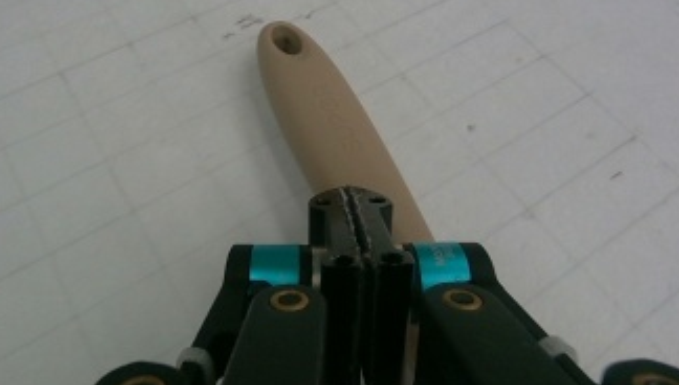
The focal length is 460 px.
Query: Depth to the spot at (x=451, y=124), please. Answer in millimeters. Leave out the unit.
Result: 147
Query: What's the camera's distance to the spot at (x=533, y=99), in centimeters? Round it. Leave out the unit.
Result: 16
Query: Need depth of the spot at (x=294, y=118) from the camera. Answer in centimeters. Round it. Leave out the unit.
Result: 12
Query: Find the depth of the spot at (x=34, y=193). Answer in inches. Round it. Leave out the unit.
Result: 5
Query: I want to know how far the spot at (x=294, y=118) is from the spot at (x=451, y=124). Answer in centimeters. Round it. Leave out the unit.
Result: 6
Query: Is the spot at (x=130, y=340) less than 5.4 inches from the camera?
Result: Yes.
